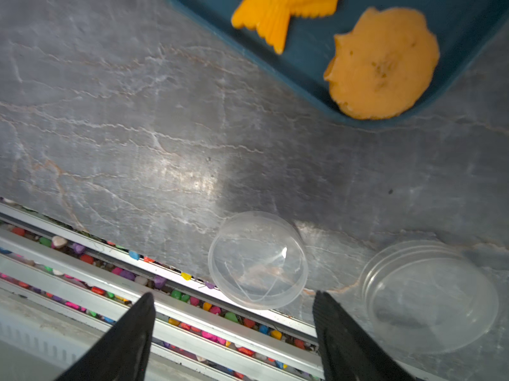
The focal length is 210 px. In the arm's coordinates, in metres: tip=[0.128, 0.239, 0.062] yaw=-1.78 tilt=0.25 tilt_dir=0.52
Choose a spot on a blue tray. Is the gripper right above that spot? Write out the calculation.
Blue tray: pixel (464, 23)
Going straight down, the gripper lands at: (248, 241)
Offset right in the picture ≈ 0.092 m
Offset up in the picture ≈ 0.114 m
Picture right, in the arm's axes = (cos(yaw), sin(yaw)) = (cos(-1.78), sin(-1.78)) = (-0.208, -0.978)
Picture up, in the arm's axes = (-sin(yaw), cos(yaw)) = (0.978, -0.208)
Move = offset right · picture right + offset up · picture up = 0.092 · (-0.208, -0.978) + 0.114 · (0.978, -0.208) = (0.092, -0.114) m
Target = tip + move = (0.128, 0.239) + (0.092, -0.114) = (0.220, 0.125) m
Length of the move = √(0.092² + (-0.114)²) = 0.146 m
Lined up (within 0.02 m)? 0.146 ≥ 0.02, so no
